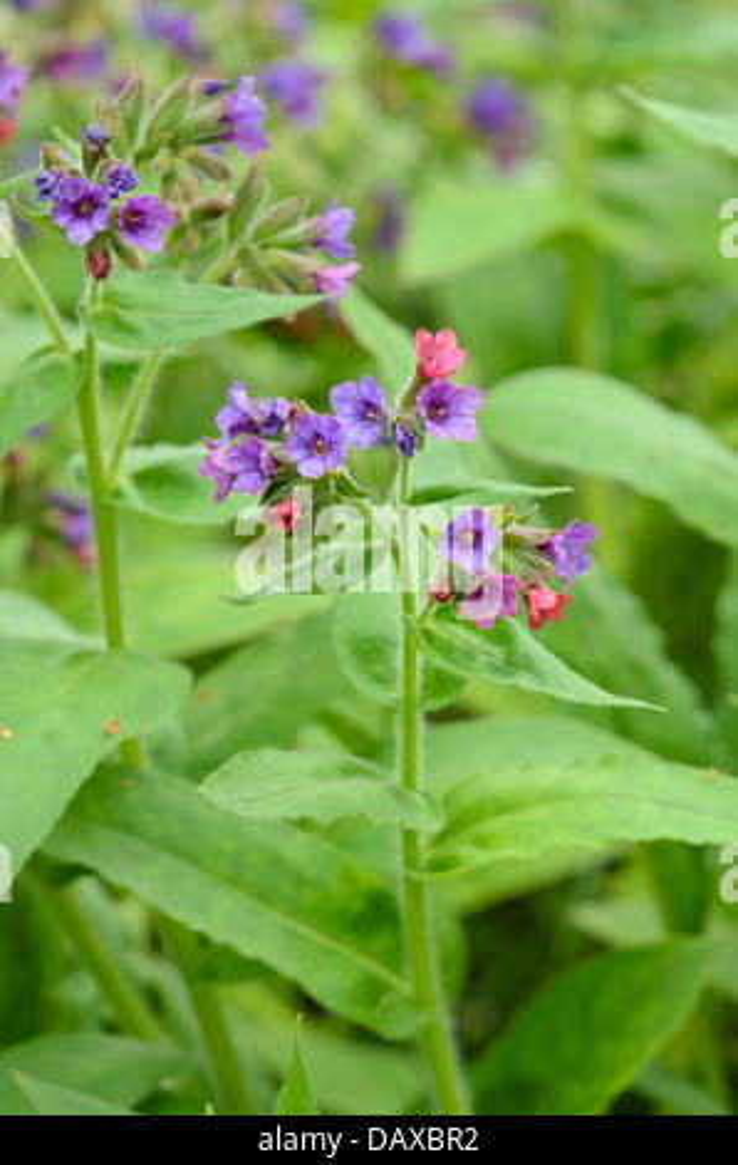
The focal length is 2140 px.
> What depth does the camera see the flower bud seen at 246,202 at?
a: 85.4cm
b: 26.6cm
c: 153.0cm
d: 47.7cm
d
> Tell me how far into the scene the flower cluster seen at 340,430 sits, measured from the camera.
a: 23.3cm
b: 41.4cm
b
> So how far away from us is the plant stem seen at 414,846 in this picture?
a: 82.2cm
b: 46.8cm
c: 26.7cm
b
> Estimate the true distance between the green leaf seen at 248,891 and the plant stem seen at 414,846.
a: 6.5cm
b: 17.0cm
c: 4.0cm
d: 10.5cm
c
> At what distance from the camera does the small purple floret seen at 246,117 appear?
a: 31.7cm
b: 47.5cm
b
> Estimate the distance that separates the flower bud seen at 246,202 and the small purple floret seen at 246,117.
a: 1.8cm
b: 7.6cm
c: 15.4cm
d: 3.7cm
a
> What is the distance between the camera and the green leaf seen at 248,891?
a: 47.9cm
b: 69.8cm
a
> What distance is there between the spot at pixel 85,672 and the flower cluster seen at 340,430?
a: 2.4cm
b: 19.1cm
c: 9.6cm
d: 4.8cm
c
